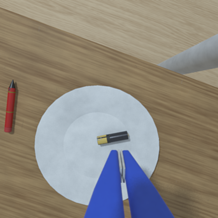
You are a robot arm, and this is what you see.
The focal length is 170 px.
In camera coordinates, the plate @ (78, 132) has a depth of 27.8 cm.
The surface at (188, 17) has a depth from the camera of 104.6 cm.
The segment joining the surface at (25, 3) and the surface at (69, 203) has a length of 118.7 cm.
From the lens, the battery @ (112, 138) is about 26.5 cm away.
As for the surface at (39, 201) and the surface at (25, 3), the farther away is the surface at (25, 3).
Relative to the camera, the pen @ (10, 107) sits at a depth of 26.6 cm.
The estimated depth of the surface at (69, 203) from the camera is 29.7 cm.
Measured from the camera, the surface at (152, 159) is 27.3 cm away.
